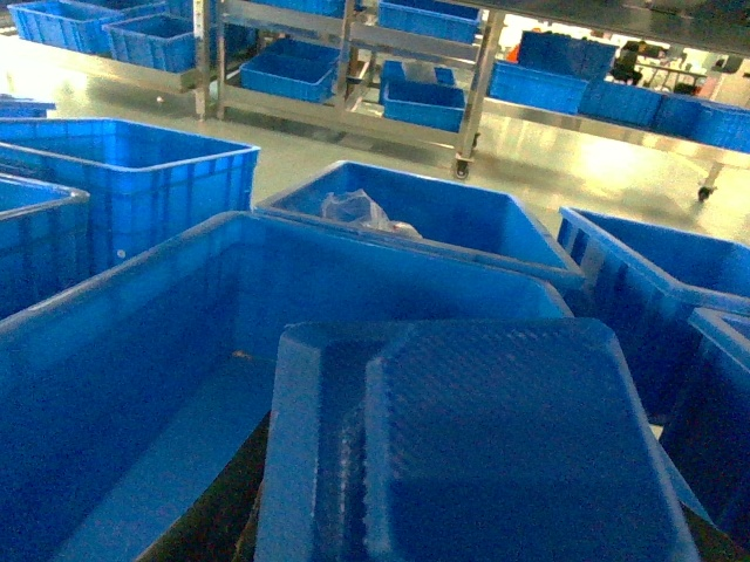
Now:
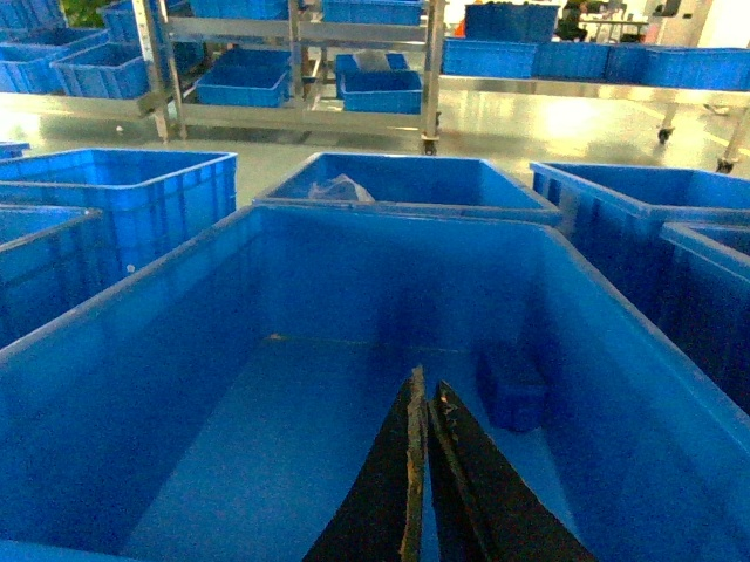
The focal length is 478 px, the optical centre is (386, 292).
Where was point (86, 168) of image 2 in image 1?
[106, 138]
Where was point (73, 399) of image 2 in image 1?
out of view
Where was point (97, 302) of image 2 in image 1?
[20, 319]
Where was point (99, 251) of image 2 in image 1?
[78, 237]
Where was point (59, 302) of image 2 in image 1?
[19, 288]
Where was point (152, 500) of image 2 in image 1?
[63, 539]
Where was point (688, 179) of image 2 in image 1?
[725, 254]
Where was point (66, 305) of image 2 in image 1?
[30, 291]
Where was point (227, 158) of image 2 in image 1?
[249, 151]
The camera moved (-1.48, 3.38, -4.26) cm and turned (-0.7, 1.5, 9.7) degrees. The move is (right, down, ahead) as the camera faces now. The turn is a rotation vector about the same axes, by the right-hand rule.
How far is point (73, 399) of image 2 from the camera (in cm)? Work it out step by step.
Same point in image 1: out of view, so can't triangulate
Estimated depth ~ 23.7 cm
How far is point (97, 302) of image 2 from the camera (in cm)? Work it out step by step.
Same point in image 1: (20, 319)
Lens distortion: small
With the camera's turn undone = (20, 319) rotated by (0.7, -1.5, -9.7) degrees = (10, 377)
Parallax in x = 10 - 97 = -87 px
Pixels from centre = 10 - 386 = -376 px
Depth = (focal length * move right - pixels from centre * move ahead) / parallax = (478 * (-1.48) - (-376) * (-4.26)) / (-87) = (-707.44 - 1601.76) / (-87) = -2309.2 / (-87) = 26.5 cm
